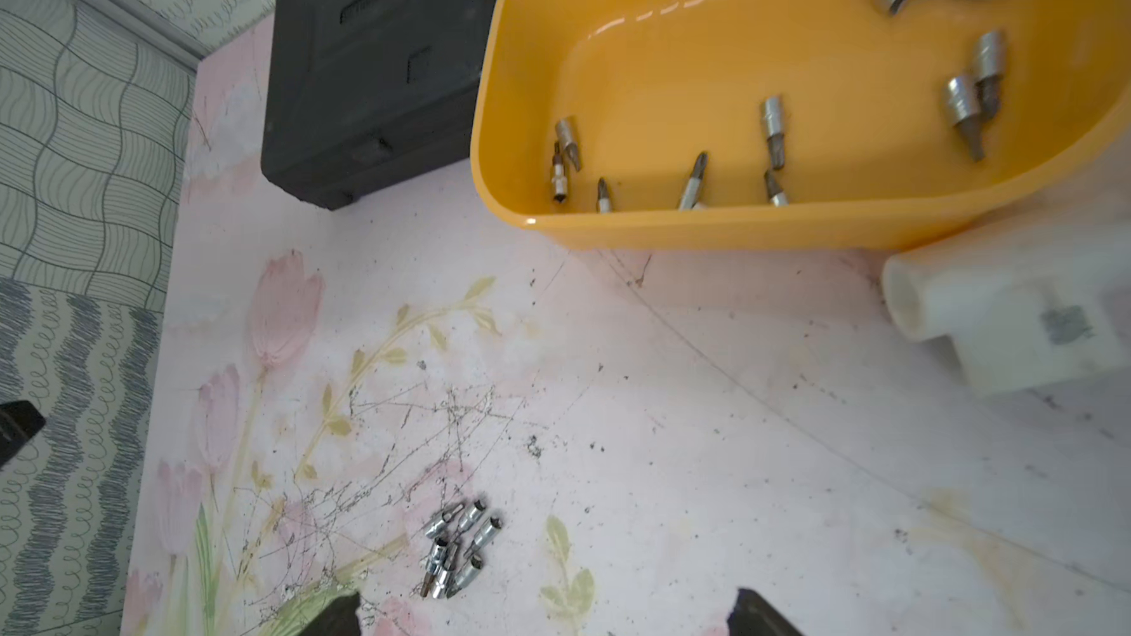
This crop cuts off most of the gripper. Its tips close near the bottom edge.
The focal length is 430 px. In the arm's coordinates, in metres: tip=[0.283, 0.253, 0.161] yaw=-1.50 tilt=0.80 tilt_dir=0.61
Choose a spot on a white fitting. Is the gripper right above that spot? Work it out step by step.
White fitting: at (1004, 287)
Going straight down, the gripper lands at: (673, 530)
Gap right in the image ≈ 0.124 m
Gap up in the image ≈ 0.088 m
Image right, in the arm's axes = (cos(yaw), sin(yaw)) = (cos(-1.50), sin(-1.50)) = (0.071, -0.997)
Image up, in the arm's axes = (-sin(yaw), cos(yaw)) = (0.997, 0.071)
Move = gap right · image right + gap up · image up = 0.124 · (0.071, -0.997) + 0.088 · (0.997, 0.071) = (0.097, -0.117) m
Target = tip + move = (0.283, 0.253) + (0.097, -0.117) = (0.380, 0.136) m
Distance to move = √(0.097² + (-0.117)²) = 0.152 m
Lined up (within 0.02 m)? 0.152 ≥ 0.02, so no
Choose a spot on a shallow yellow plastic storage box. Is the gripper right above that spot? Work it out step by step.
Shallow yellow plastic storage box: at (661, 72)
Going straight down, the gripper lands at: (673, 530)
Gap right in the image ≈ 0.009 m (measured parallel to the ground, though from here the point appears left of the landing spot)
Gap up in the image ≈ 0.242 m
Image right, in the arm's axes = (cos(yaw), sin(yaw)) = (cos(-1.50), sin(-1.50)) = (0.071, -0.997)
Image up, in the arm's axes = (-sin(yaw), cos(yaw)) = (0.997, 0.071)
Move = gap right · image right + gap up · image up = 0.009 · (0.071, -0.997) + 0.242 · (0.997, 0.071) = (0.242, 0.008) m
Target = tip + move = (0.283, 0.253) + (0.242, 0.008) = (0.525, 0.261) m
Distance to move = √(0.242² + 0.008²) = 0.242 m
Lined up (within 0.02 m)? 0.242 ≥ 0.02, so no
